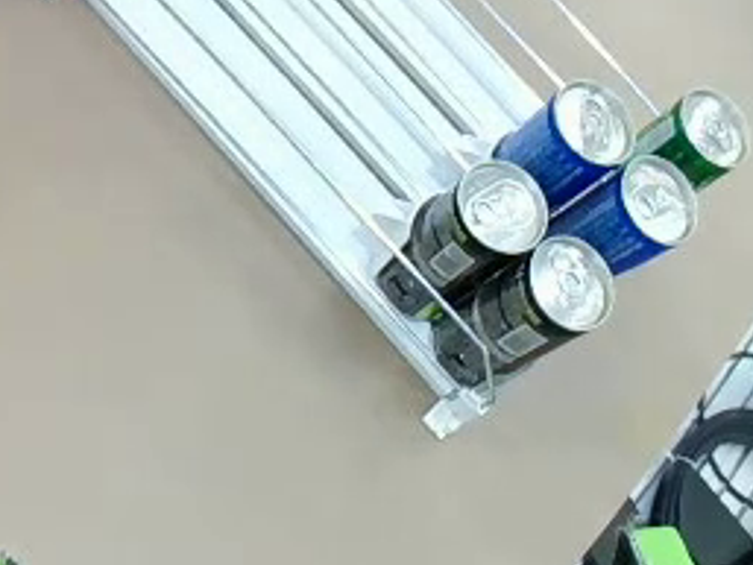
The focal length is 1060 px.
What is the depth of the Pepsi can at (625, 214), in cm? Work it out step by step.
True size: about 4.8 cm
Opposite edges: (601, 182), (654, 252)
Size in pixels = sqrt((654 - 601)^2 + (252 - 182)^2) = 88 px
Depth = focal length * true size / size in pixels = 1060 * 4.8 / 88 = 57.8 cm
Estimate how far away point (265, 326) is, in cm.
60.9
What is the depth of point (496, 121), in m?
0.701
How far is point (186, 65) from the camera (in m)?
0.644
